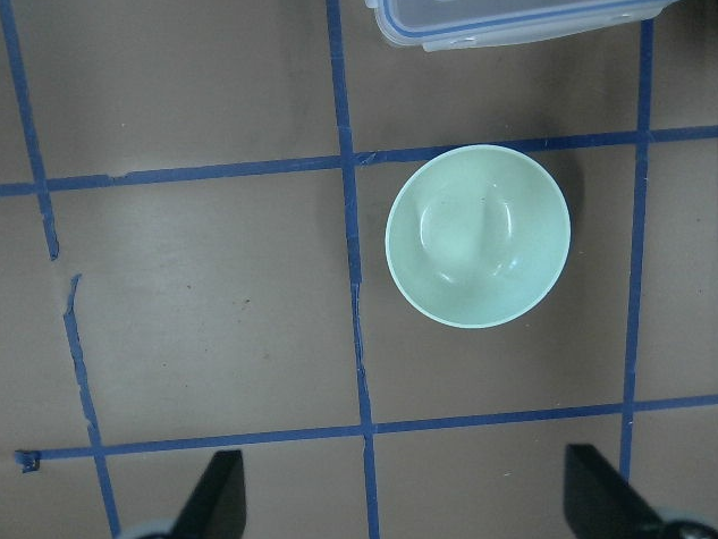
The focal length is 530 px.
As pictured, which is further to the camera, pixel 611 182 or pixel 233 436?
pixel 233 436

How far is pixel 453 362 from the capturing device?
18.50 inches

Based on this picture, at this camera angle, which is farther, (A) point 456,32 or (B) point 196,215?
(B) point 196,215

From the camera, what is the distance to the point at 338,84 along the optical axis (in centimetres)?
41.1

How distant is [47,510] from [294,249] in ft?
1.146

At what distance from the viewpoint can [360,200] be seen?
1.424 feet

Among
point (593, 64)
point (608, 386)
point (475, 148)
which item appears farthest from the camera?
point (608, 386)

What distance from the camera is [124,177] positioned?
1.394 feet

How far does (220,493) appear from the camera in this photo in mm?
122

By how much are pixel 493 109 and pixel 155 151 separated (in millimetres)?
271

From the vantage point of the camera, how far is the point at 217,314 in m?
0.455

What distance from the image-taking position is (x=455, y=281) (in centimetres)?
44.1

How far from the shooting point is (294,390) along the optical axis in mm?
473

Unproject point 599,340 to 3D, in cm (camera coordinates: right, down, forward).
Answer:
(21.3, 6.3, 46.7)

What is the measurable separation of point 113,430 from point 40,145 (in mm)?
254

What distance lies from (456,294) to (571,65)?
201mm

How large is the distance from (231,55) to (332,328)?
0.235m

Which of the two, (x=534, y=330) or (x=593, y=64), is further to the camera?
(x=534, y=330)

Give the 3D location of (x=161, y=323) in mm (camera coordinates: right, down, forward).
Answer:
(-170, 47, 456)

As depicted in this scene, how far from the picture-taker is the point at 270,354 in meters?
0.464

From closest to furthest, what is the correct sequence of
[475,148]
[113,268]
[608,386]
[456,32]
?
[456,32], [475,148], [113,268], [608,386]

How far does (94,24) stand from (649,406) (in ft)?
1.862

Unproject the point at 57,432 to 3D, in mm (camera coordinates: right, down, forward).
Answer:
(-274, 149, 479)
